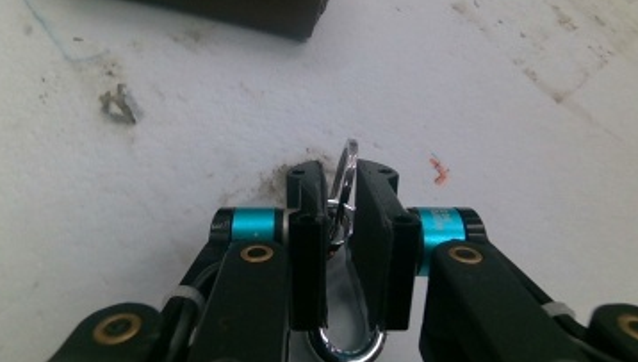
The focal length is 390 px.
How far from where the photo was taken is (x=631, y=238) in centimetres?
16.7

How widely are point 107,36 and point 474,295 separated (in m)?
0.15

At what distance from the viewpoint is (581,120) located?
19.5 centimetres

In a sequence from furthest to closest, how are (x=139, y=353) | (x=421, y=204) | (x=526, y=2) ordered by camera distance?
(x=526, y=2) > (x=421, y=204) > (x=139, y=353)

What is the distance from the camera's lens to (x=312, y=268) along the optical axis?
8.3 cm

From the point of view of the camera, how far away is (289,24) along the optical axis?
0.516 ft

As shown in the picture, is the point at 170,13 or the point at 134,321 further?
the point at 170,13

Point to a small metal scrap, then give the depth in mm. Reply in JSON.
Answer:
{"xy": [118, 104], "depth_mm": 128}

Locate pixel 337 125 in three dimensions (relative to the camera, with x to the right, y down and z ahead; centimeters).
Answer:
(0.7, -2.1, 15.0)

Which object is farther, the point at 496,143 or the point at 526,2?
the point at 526,2

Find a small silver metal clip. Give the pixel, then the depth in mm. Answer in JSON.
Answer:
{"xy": [344, 271], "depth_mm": 113}

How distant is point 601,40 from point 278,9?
206mm

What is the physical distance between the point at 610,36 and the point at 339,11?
18.0 centimetres

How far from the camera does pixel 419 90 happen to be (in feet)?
0.57

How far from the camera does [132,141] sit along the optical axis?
0.12m

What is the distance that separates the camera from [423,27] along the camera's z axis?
195 millimetres

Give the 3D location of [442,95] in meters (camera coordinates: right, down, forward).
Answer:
(0.055, -0.038, 0.175)

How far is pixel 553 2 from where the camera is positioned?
246mm

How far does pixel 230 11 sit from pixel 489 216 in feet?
0.42
